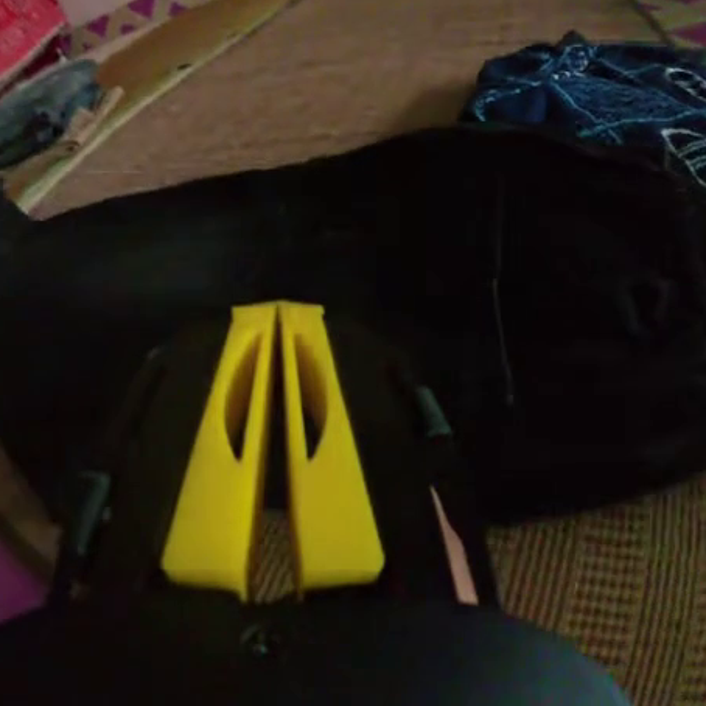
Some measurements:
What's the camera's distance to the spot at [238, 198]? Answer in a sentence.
It's about 51.2 centimeters away.
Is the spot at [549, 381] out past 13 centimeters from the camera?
Yes.
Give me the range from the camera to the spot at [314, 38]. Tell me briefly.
97.0 centimeters, roughly.
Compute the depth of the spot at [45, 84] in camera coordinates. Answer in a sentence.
It's roughly 78.0 centimeters from the lens.
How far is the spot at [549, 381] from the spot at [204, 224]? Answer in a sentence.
The distance is about 41.9 centimeters.
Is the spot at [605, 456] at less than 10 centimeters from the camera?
No.
